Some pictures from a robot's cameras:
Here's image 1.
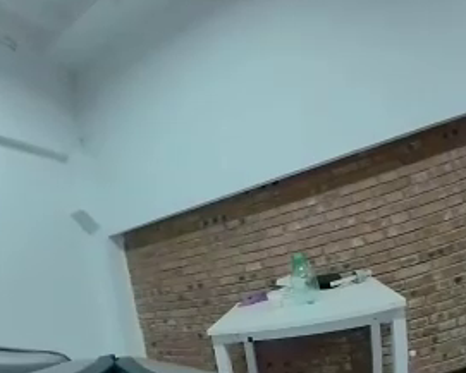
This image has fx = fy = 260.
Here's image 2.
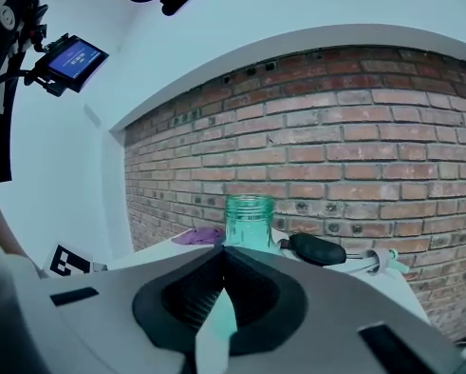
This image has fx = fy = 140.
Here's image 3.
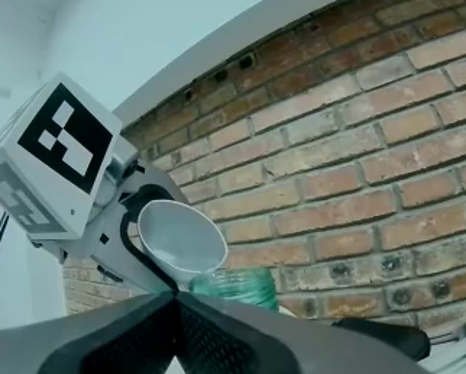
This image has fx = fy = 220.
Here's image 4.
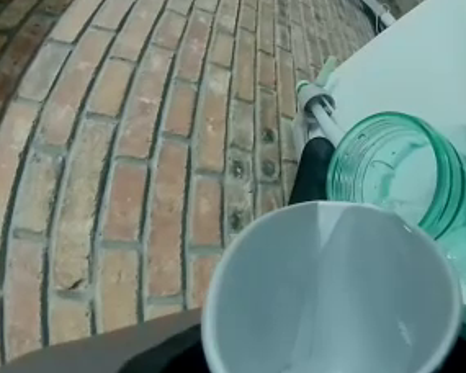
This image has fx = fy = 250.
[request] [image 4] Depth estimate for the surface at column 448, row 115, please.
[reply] About 23 centimetres
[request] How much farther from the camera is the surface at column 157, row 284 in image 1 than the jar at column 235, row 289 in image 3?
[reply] 161 centimetres
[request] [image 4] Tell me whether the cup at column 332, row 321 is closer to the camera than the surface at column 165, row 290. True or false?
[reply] True
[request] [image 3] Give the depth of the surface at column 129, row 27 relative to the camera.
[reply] About 56 centimetres
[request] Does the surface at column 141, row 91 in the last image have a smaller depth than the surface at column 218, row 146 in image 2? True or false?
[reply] True
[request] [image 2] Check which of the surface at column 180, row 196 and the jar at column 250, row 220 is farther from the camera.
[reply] The surface at column 180, row 196
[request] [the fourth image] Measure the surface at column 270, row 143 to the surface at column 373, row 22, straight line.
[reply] About 130 centimetres
